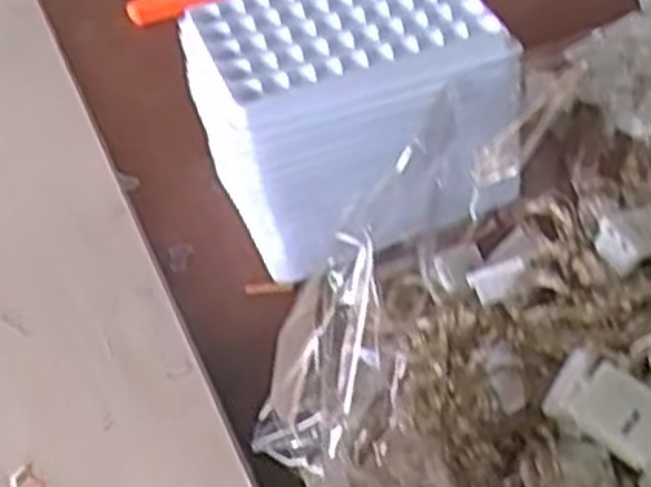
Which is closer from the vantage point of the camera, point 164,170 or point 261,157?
point 261,157

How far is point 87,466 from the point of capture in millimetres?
1288

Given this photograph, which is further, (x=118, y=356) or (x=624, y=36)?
(x=118, y=356)

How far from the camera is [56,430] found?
1.334 metres

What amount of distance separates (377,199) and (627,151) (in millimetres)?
122

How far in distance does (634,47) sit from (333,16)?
202mm

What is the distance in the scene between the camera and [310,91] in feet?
1.341

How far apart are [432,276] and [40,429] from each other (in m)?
1.055

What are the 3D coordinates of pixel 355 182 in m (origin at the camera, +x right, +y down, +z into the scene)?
(0.013, -0.027, 0.448)

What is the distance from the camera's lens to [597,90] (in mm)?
541

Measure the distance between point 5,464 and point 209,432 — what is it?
26.2 centimetres

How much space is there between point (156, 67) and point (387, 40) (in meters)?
0.206

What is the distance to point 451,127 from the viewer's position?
448 mm

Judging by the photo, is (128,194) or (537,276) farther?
(128,194)

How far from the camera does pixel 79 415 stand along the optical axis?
1.351 meters

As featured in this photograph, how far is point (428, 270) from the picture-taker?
40.3 centimetres

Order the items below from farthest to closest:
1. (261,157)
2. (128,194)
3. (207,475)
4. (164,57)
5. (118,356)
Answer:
(118,356) > (207,475) > (164,57) > (128,194) > (261,157)

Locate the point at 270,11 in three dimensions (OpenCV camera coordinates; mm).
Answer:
(-24, -104, 447)

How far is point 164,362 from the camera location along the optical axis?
4.527ft

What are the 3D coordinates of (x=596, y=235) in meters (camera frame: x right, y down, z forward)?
(0.094, -0.003, 0.345)

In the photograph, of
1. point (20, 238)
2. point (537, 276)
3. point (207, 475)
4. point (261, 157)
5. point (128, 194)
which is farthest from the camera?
point (20, 238)

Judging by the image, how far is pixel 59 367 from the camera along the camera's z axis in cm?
142.3

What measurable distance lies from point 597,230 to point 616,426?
85mm
